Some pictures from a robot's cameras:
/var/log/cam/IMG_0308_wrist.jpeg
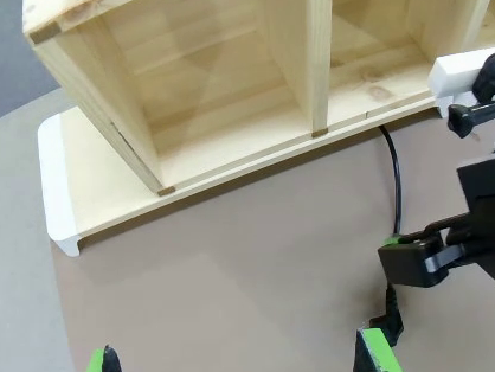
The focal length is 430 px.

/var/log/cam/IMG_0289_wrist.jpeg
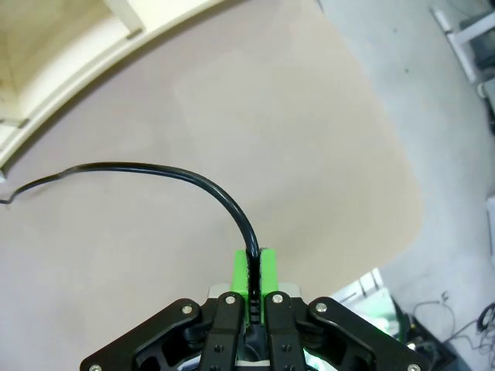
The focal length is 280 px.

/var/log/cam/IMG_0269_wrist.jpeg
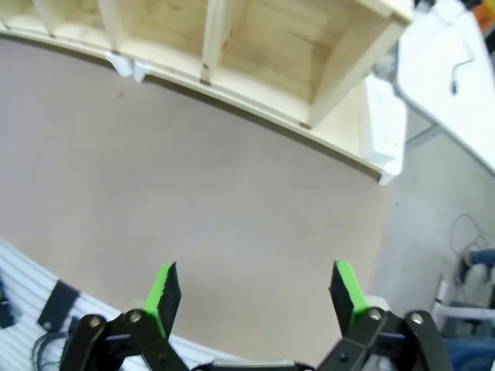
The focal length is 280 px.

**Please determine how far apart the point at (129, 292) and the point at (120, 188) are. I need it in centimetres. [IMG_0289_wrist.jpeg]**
Around 15.0 centimeters

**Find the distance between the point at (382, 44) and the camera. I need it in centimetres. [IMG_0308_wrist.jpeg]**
Around 53.0 centimeters

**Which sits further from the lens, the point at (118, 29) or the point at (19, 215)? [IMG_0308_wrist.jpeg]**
The point at (19, 215)

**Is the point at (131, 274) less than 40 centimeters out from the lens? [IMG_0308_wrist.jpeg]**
No

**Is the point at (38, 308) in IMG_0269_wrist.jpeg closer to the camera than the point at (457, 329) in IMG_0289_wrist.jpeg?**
Yes

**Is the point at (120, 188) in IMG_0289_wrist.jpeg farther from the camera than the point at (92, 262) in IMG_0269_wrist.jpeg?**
No

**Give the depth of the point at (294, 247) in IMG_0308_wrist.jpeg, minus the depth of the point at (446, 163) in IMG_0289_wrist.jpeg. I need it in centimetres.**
-74.1 centimeters

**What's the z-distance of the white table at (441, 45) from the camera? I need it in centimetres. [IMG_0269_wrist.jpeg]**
Around 79.3 centimeters

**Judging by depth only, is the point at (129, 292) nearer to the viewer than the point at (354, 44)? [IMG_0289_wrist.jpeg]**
Yes

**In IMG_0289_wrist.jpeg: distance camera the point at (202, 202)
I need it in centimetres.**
Around 35.7 centimeters

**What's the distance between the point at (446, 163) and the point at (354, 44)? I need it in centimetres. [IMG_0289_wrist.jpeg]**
Around 79.7 centimeters

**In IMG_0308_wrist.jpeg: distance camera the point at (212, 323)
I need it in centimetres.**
Around 48.8 centimeters

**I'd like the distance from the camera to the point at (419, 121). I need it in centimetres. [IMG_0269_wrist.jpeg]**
Around 179.1 centimeters

